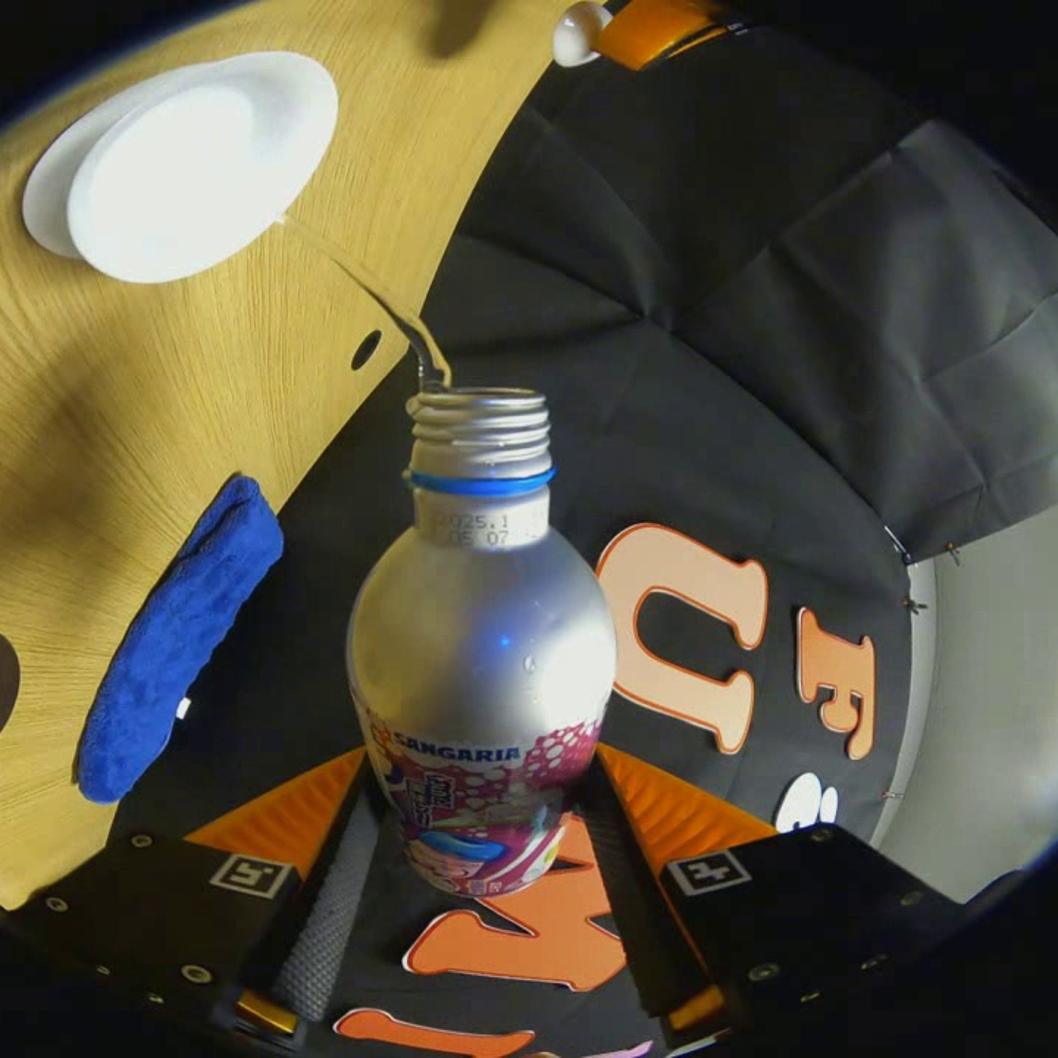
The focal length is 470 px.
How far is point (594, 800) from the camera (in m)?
0.109
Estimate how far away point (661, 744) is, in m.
0.411
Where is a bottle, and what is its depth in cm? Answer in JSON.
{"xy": [484, 647], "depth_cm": 8.3}
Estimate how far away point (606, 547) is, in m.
0.475
